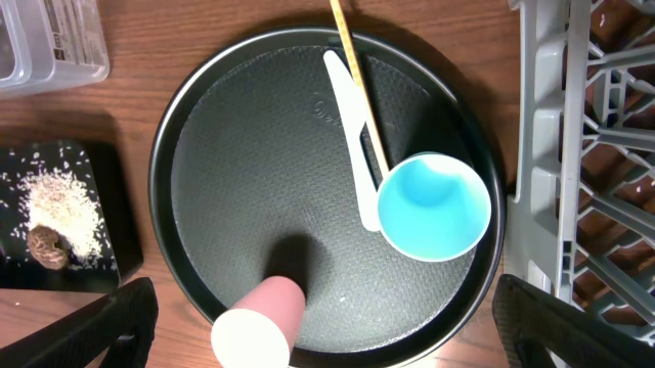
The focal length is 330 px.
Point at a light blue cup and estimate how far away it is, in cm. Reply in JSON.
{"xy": [433, 199], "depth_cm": 29.8}
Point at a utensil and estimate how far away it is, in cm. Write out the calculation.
Location: (346, 93)
Opposite edges: (337, 55), (377, 230)
Apparent size = sqrt((377 - 337)^2 + (230 - 55)^2) = 180 px
Real size: about 16.8 cm
Depth = focal length * real size / apparent size = 330 * 16.8 / 180 = 30.8 cm
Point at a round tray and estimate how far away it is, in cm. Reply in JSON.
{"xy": [253, 187], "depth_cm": 35.4}
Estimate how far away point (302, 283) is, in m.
0.365
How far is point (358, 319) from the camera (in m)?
0.357
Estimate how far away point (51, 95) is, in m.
0.398
